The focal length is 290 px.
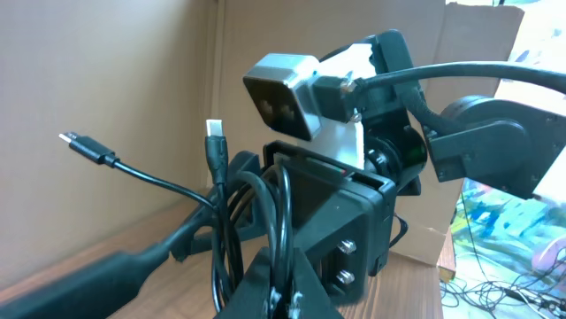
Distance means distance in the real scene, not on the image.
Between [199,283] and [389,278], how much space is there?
0.469 m

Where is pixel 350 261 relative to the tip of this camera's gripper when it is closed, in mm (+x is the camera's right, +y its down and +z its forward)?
(37, 21, 59)

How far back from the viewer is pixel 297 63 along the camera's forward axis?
153mm

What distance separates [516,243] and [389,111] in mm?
2459

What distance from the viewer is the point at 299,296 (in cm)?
6.2

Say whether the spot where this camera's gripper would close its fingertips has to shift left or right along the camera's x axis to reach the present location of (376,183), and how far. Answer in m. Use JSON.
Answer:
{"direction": "right", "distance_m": 0.054}

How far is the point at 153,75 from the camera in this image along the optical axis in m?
0.751

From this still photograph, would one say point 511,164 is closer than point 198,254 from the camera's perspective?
Yes

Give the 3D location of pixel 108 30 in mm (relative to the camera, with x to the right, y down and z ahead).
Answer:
(-381, -281, 616)

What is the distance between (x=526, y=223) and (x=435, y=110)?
1.905 metres

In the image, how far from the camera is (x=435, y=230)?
78.1cm

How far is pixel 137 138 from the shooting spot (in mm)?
754

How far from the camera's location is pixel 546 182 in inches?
7.53

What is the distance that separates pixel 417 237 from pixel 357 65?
2.430 feet

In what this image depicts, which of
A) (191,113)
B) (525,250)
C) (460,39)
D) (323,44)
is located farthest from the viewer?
(525,250)

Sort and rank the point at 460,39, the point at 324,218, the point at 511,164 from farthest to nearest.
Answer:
the point at 460,39 → the point at 511,164 → the point at 324,218

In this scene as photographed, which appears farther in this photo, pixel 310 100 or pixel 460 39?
pixel 460 39

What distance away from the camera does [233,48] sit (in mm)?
906

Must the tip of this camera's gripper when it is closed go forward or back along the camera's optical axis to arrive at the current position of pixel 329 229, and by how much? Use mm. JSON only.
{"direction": "forward", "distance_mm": 44}

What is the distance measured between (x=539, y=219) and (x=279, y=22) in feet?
7.267

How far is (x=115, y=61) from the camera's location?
2.129 ft

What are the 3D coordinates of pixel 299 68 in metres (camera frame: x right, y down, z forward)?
(0.008, -0.048, 0.149)

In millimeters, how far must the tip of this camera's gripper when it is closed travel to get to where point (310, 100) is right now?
91

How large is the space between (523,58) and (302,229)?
2.404 meters

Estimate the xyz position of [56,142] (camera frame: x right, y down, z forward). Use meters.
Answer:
(-0.466, -0.037, 0.581)

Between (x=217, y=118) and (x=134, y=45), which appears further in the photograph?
(x=217, y=118)

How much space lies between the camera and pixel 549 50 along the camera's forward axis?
5.842 feet
